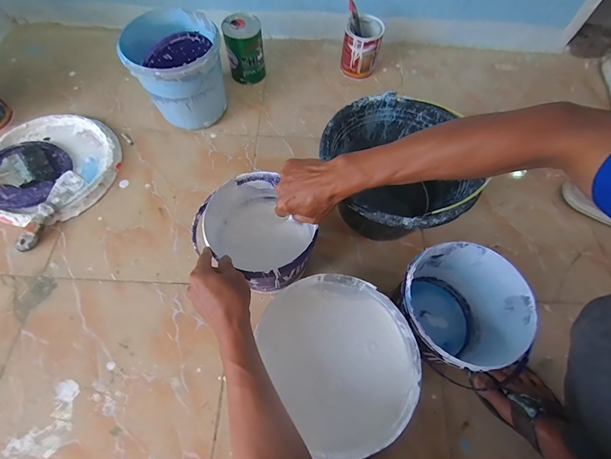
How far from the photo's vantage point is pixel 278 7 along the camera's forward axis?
3.126 feet

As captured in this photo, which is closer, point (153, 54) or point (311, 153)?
point (153, 54)

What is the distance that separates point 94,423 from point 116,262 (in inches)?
11.62

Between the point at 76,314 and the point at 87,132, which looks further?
the point at 87,132

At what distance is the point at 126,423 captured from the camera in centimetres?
53.8

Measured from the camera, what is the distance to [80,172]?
29.21 inches

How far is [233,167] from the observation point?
763 mm

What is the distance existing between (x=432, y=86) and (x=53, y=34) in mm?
1149

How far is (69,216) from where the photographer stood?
68.8 cm

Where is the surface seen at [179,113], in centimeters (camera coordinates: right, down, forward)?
(-29.9, -27.6, 73.3)

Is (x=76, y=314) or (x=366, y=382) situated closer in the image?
(x=366, y=382)

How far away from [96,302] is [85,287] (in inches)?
1.64

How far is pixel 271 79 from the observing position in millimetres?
900

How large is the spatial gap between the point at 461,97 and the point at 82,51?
45.81 inches

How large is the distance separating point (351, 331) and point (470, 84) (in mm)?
917

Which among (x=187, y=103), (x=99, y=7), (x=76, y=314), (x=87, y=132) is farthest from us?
(x=99, y=7)

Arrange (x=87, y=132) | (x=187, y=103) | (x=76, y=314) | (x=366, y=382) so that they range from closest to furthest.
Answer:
(x=366, y=382)
(x=76, y=314)
(x=187, y=103)
(x=87, y=132)

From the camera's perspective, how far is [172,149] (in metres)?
0.779

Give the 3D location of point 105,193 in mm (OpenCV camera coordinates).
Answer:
(-469, -84, 722)

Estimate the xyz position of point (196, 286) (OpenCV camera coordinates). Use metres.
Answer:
(-0.139, 0.072, 0.393)

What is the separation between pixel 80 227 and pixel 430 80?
3.467 feet

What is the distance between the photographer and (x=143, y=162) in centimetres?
76.3

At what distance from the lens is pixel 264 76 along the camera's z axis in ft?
2.933
